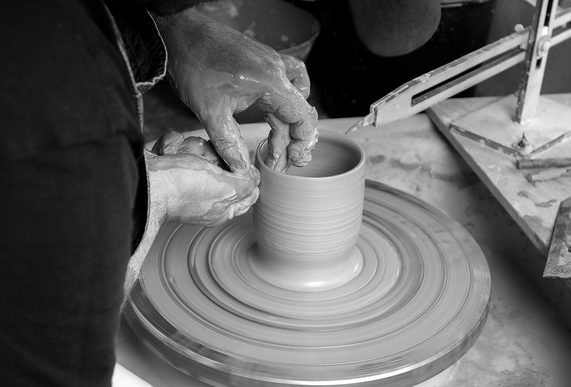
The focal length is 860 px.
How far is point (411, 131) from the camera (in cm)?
94.1
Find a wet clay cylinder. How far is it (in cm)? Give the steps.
Pixel: (311, 217)
Opposite edges: (291, 289), (334, 133)
Size in pixels = sqrt((334 - 291)^2 + (289 - 133)^2) = 162 px
Real size: about 13.0 cm
Distance from the camera = focal length * real size / size in pixels = 860 * 13.0 / 162 = 69.0 cm
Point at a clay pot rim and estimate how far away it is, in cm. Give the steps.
Pixel: (309, 178)
Opposite edges: (258, 164), (364, 154)
Size in pixels = sqrt((364 - 258)^2 + (164 - 154)^2) = 106 px
Real size: about 8.8 cm
Distance from the camera = focal length * real size / size in pixels = 860 * 8.8 / 106 = 71.4 cm
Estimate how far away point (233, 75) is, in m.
0.64
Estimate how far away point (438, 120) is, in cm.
93.2
